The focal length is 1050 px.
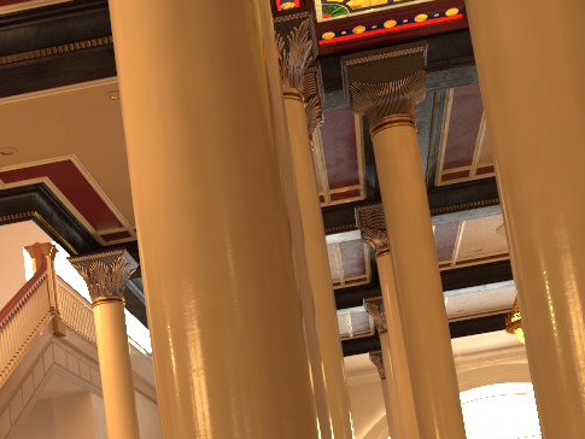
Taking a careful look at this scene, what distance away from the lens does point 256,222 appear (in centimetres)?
231

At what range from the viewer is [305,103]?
8.38 metres

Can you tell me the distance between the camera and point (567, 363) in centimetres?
216

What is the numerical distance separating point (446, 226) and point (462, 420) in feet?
21.1

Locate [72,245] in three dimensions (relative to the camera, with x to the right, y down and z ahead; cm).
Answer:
(-243, 30, 1180)

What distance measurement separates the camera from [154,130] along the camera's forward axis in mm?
2379

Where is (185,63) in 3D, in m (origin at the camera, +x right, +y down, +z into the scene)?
(-0.24, -0.33, 2.40)

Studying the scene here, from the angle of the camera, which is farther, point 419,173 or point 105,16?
point 419,173

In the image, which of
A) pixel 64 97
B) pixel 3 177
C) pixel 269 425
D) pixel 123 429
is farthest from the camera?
pixel 123 429

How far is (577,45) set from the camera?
233cm

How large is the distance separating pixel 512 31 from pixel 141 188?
87 cm

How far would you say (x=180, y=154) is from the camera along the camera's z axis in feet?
7.67

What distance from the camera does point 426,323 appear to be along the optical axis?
7.85 metres

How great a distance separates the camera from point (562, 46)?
2329 mm

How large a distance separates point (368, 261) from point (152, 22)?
12.5 m

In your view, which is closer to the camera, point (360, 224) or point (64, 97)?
point (64, 97)

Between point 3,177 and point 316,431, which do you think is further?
point 3,177

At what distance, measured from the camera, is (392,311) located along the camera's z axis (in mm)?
11419

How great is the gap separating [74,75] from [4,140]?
6.01ft

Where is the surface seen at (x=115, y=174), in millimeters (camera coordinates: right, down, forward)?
(-1760, -427, 10652)

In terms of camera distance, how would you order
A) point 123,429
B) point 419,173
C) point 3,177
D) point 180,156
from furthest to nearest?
point 123,429 → point 3,177 → point 419,173 → point 180,156

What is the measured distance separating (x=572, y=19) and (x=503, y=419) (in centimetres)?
2202

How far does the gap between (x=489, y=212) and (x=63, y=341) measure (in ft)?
25.3
